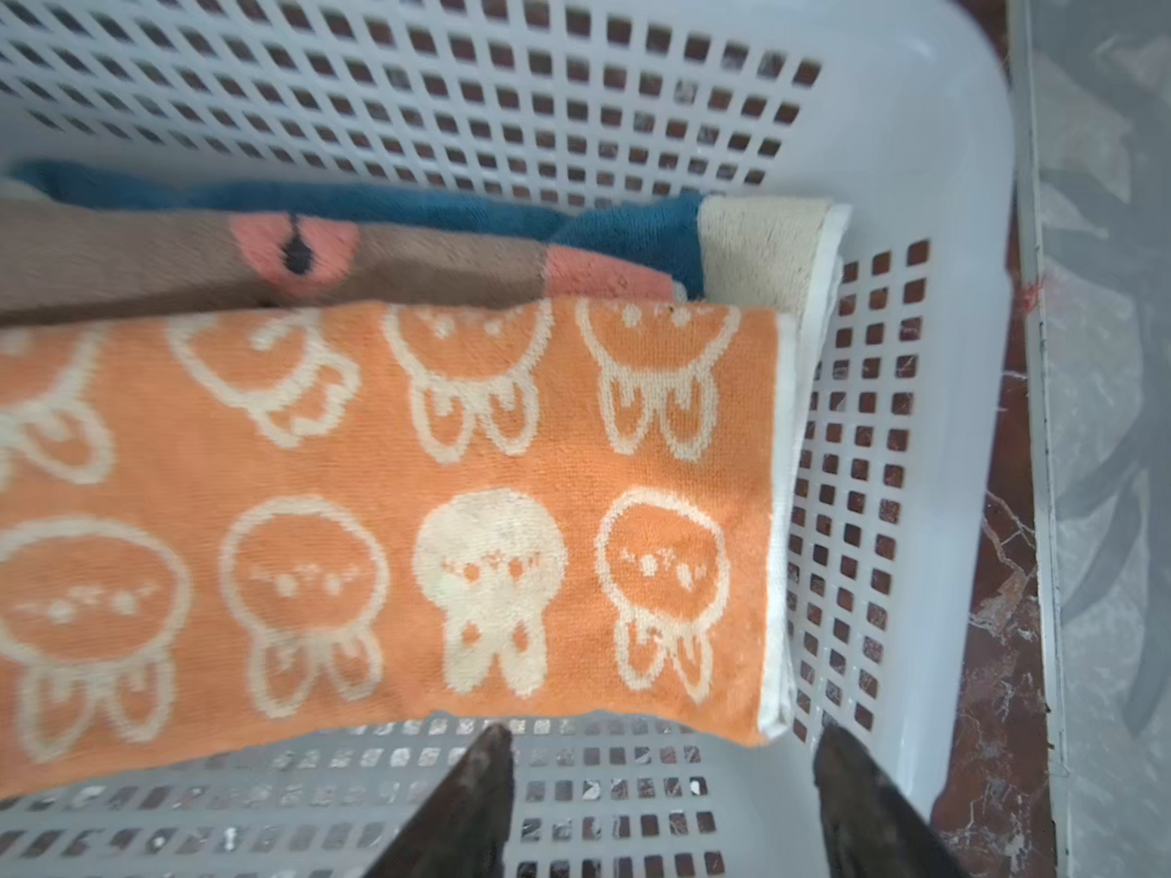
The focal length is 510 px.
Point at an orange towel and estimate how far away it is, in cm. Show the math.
Pixel: (291, 521)
Edge pixels: (354, 304), (384, 721)
Span in the image = sqrt((384 - 354)**2 + (721 - 304)**2) = 418 px
True span ~ 12.9 cm
Distance from the camera = focal length * true span / span in the image = 510 * 12.9 / 418 = 15.7 cm
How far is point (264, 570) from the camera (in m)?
0.16
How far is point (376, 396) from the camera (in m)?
0.15
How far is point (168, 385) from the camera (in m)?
0.14
